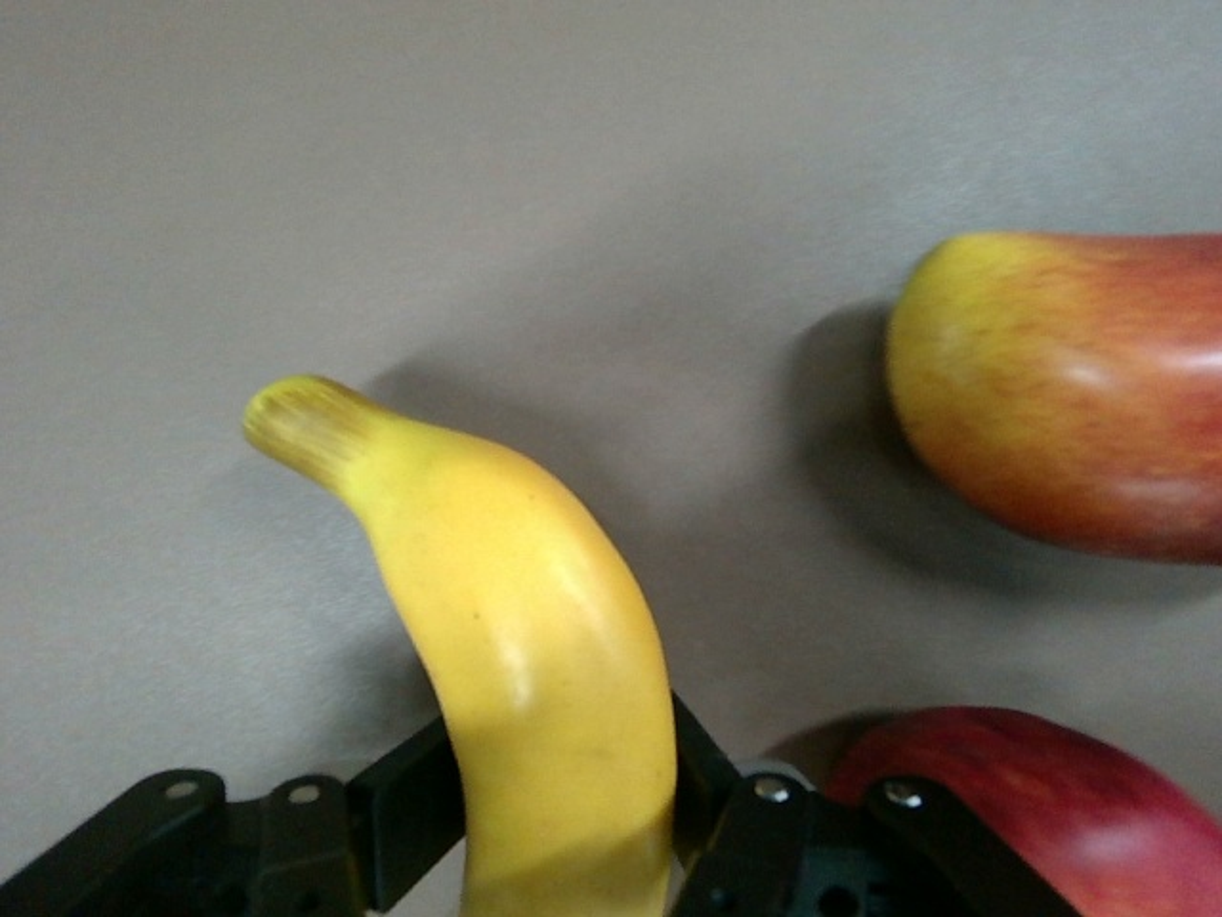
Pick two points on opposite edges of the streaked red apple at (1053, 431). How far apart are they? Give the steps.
True span ≈ 5.9 cm
Endpoints: (1053, 234), (1053, 541)
Apparent span = 541 - 234 = 307 px
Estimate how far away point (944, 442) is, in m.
0.143
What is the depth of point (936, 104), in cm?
17.4
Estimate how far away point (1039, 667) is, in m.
0.177
